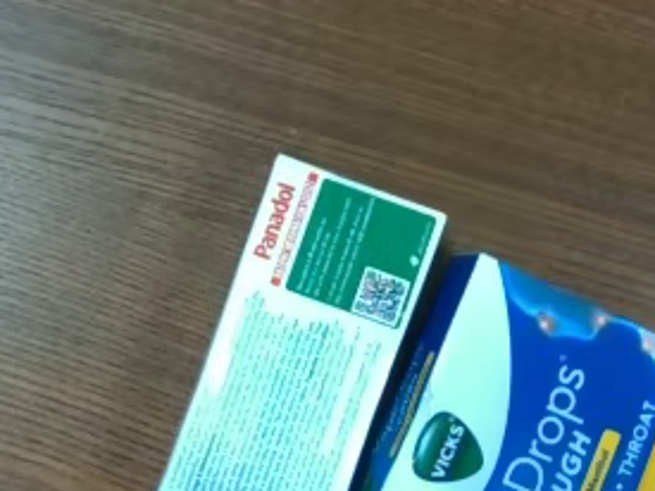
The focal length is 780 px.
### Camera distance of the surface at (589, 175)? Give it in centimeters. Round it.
26 centimeters.

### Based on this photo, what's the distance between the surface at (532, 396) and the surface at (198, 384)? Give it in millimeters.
98 millimeters.

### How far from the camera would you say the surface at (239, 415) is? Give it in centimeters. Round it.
21 centimeters.

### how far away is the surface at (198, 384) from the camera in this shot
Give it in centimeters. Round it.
23 centimeters.

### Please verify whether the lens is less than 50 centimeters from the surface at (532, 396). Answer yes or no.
Yes.

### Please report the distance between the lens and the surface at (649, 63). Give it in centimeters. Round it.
27 centimeters.

